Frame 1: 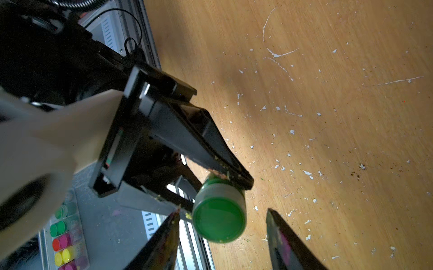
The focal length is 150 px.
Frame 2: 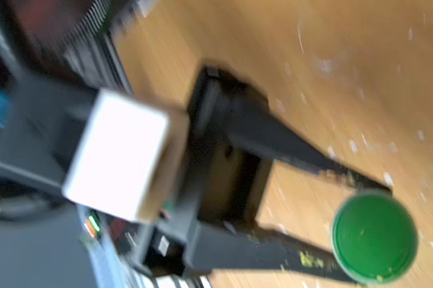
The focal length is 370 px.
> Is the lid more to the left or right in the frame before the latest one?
Left
